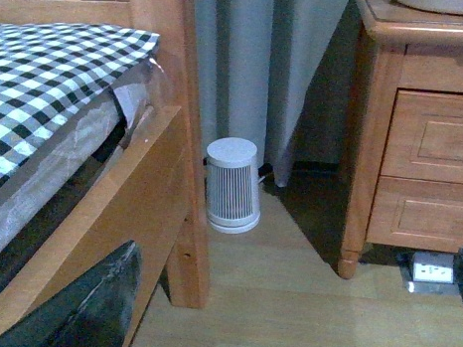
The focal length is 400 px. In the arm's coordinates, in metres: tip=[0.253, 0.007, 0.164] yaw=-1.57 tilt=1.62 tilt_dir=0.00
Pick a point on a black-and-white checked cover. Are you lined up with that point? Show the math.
Black-and-white checked cover: at (24, 81)
Where the gripper would land if lowered vertically: below the image
Error right in the image ≈ -0.179 m
Error up in the image ≈ 0.204 m
Image right, in the arm's axes = (cos(yaw), sin(yaw)) = (cos(-1.57), sin(-1.57)) = (0.001, -1.000)
Image up, in the arm's axes = (-sin(yaw), cos(yaw)) = (1.000, 0.001)
Move = error right × image right + error up × image up = -0.179 × (0.001, -1.000) + 0.204 × (1.000, 0.001) = (0.204, 0.179) m
New position = tip + move = (0.253, 0.007) + (0.204, 0.179) = (0.457, 0.186) m
Length of the move = √(0.204² + 0.179²) = 0.271 m
Lined up (within 0.02 m)? 0.271 ≥ 0.02, so no
